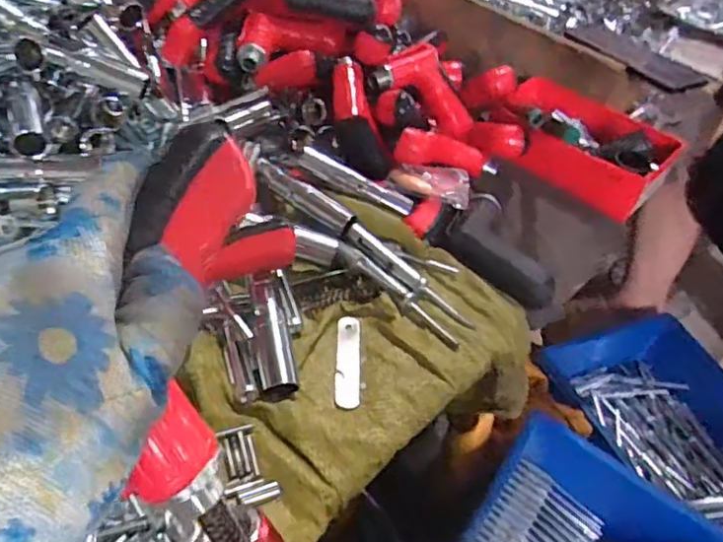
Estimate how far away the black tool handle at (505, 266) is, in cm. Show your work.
Edges: (452, 230), (552, 300)
Real size ≈ 11.3 cm
Apparent size = √((552 − 452)² + (300 − 230)²) = 122 px
Focal length ≈ 620 px
Depth = focal length × real size / apparent size = 620 × 11.3 / 122 = 57.4 cm
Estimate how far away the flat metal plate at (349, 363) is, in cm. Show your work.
Edges: (348, 316), (347, 410)
Real size ≈ 7.7 cm
Apparent size = √((348 − 347)² + (410 − 316)²) = 94 px
Depth = focal length × real size / apparent size = 620 × 7.7 / 94 = 50.8 cm
